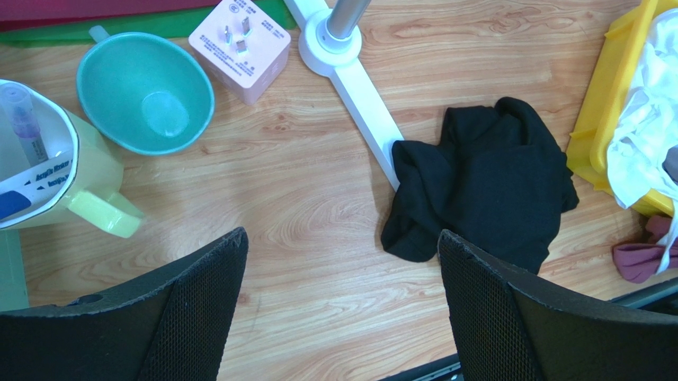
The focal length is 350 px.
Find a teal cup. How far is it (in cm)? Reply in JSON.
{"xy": [142, 82], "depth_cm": 29.1}
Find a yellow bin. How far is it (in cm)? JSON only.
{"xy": [591, 134], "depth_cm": 39.0}
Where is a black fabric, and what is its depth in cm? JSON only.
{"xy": [485, 188], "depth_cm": 32.9}
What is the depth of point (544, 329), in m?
0.071
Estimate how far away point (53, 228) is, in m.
0.285
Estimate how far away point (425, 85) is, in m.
0.381
